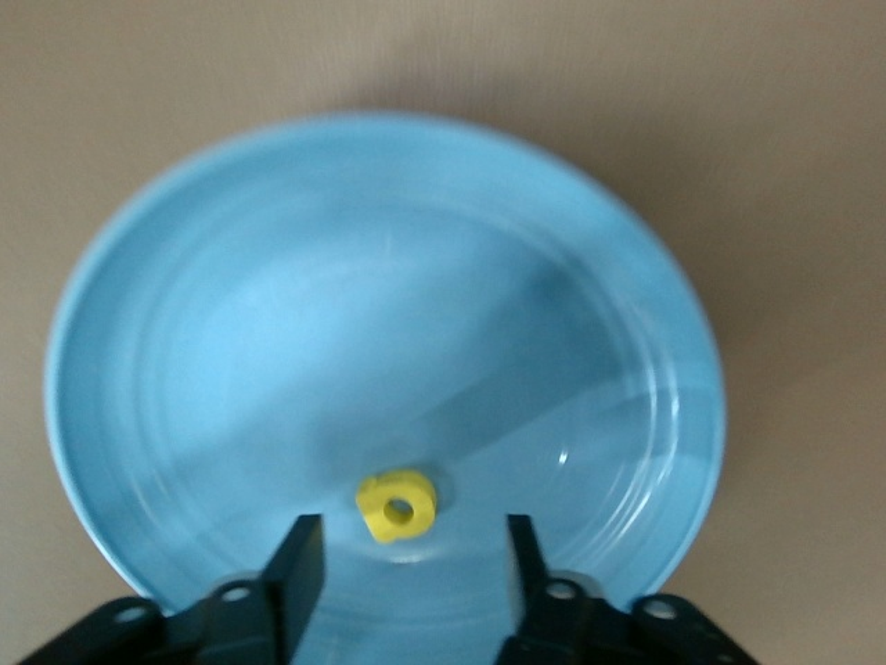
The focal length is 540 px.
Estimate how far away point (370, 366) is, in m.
0.166
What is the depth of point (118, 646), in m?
0.097
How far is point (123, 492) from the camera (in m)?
0.170
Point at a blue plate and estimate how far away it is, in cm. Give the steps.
Pixel: (346, 304)
Edges: (44, 390), (723, 390)
Size in pixels = 723 - 44 = 679 px
Actual size ≈ 19.1 cm
Depth = focal length × actual size / size in pixels = 540 × 19.1 / 679 = 15.2 cm
